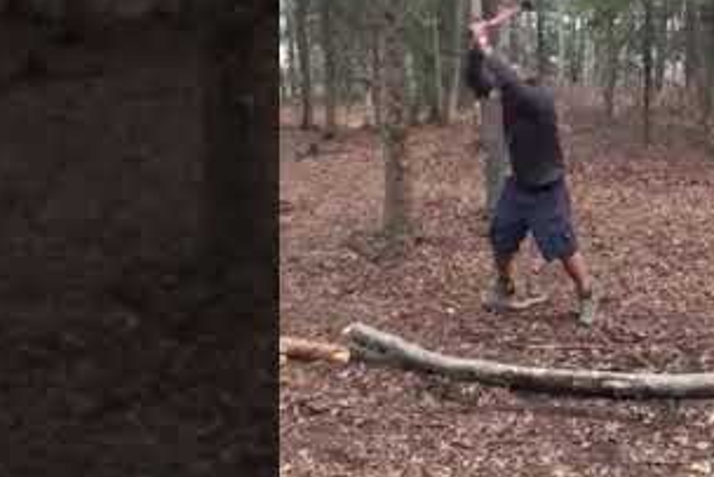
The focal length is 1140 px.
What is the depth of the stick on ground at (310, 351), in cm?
573.4
